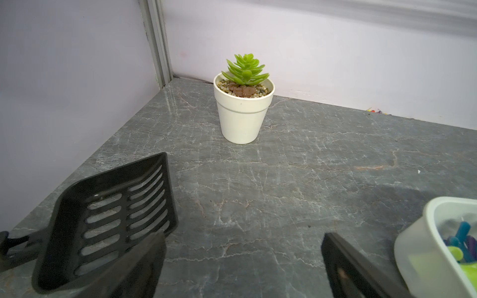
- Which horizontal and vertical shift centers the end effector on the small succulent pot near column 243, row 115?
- To center the small succulent pot near column 243, row 115 on the tool axis, the gripper moves 0.4 cm to the right and 1.6 cm up.
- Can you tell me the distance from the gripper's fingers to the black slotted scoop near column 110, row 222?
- The black slotted scoop near column 110, row 222 lies roughly 16.7 cm from the fingertips.
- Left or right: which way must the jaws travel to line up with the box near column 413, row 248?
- Aligning the TCP with the box near column 413, row 248 requires a shift to the right.
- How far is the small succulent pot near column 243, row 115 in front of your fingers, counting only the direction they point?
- Projected onto the approach axis, the distance from the fingertips to the small succulent pot near column 243, row 115 comes to 17.4 cm.
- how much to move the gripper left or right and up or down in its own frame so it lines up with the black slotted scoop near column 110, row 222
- To line the gripper up with the black slotted scoop near column 110, row 222 in its own frame, it should move 14.0 cm to the left and 6.2 cm down.
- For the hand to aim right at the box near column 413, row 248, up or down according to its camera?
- To point right at the box near column 413, row 248, the image-frame shift for the gripper is down.
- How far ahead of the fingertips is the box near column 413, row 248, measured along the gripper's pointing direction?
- Moving straight along its axis, the tool tip reaches the level of the box near column 413, row 248 after 3.7 cm.
